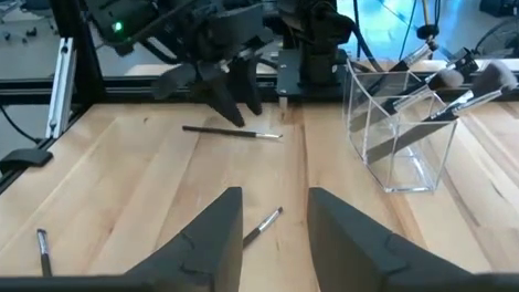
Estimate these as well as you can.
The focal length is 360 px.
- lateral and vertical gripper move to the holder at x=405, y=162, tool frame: Right by 16.8 cm, down by 10.5 cm
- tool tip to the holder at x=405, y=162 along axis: 26.7 cm
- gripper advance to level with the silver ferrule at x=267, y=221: 18.5 cm
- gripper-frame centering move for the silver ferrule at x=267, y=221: Right by 1.1 cm, down by 12.8 cm
